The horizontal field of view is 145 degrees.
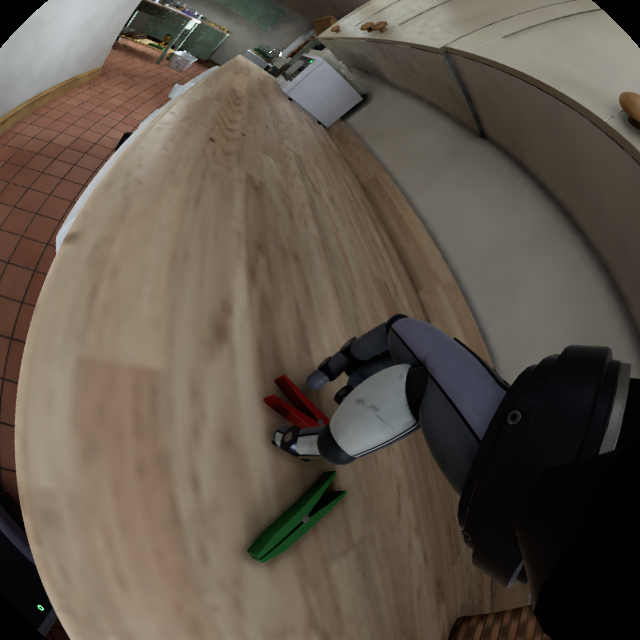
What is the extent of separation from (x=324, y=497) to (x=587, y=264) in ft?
2.063

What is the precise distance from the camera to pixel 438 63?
1.124 feet

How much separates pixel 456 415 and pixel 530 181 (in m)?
0.708

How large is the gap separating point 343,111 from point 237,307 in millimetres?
1281

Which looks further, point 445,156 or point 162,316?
point 445,156

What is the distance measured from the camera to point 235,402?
127 millimetres

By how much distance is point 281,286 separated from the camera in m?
0.204

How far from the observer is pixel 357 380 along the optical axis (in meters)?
0.139

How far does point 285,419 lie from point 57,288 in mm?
148

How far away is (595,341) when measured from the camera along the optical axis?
282 millimetres

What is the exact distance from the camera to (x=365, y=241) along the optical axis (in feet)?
1.471

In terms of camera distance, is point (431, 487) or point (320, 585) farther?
point (431, 487)

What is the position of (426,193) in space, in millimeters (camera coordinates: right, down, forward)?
(306, -363, 621)

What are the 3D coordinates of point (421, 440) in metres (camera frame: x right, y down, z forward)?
(0.122, 0.145, 0.264)

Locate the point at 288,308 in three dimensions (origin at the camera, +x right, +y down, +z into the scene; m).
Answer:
(-0.025, -0.009, 0.197)

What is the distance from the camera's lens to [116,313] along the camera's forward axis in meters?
0.096

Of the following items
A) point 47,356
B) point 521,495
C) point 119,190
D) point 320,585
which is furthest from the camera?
point 119,190

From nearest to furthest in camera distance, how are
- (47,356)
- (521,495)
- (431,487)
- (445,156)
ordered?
(521,495) < (47,356) < (431,487) < (445,156)

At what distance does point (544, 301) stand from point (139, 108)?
297.6 cm

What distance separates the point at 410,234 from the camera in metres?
0.618

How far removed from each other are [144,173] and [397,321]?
0.675 ft

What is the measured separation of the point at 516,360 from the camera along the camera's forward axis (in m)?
0.403

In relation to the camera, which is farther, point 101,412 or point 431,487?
point 431,487
